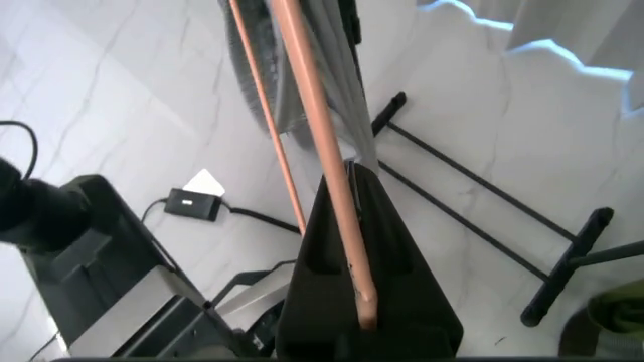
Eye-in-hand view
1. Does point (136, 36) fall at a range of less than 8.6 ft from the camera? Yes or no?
Yes
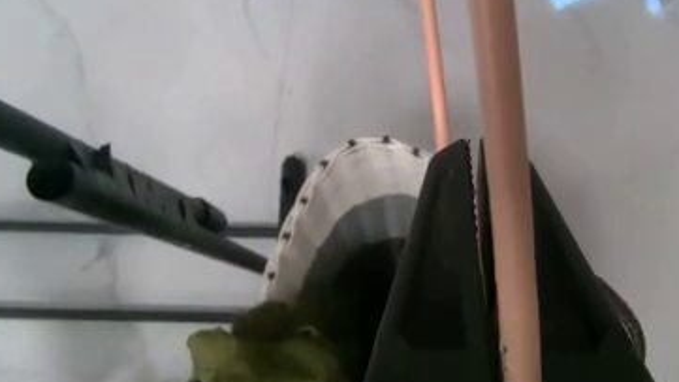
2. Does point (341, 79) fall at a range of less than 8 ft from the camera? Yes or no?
Yes
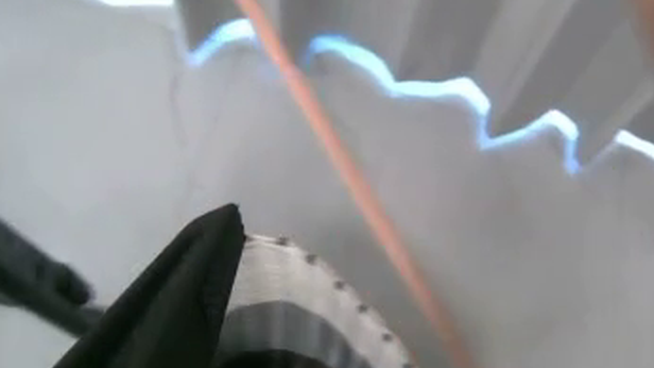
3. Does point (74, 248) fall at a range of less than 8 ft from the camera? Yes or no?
Yes
